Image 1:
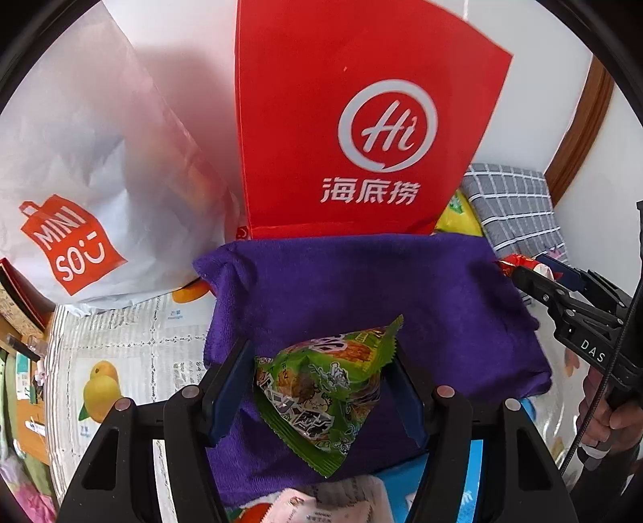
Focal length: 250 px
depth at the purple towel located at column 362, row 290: 25.1 cm.
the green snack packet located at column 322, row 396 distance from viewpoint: 9.2 cm.
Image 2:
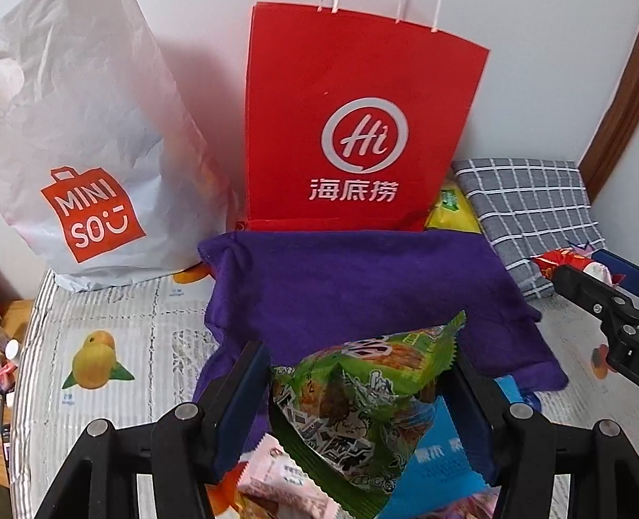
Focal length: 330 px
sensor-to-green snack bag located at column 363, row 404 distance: 8.8 cm.
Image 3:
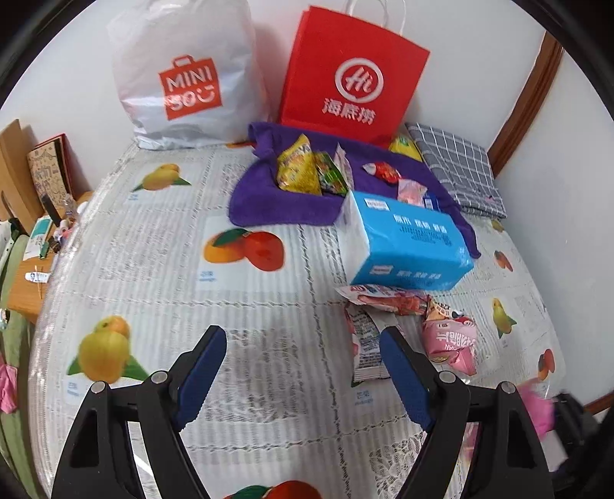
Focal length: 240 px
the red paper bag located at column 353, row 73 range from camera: 28.5 cm.
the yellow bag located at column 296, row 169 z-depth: 25.5 cm.
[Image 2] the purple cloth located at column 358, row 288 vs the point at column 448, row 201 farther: The point at column 448, row 201.
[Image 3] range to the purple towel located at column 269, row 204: 24.4 cm.
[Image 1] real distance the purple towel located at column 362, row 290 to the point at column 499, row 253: 20.8 cm.
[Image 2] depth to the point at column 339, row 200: 35.2 cm.
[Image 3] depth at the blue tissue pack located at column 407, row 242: 20.8 cm.
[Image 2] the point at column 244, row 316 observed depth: 30.3 cm.
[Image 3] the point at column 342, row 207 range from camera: 26.0 cm.
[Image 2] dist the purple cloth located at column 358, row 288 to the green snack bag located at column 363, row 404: 27.4 cm.
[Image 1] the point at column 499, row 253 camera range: 27.0 cm.
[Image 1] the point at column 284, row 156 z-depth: 16.8 cm.
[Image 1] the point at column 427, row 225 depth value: 26.8 cm.
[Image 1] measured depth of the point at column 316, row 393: 9.2 cm.
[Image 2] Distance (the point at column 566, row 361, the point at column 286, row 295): 36.2 cm.
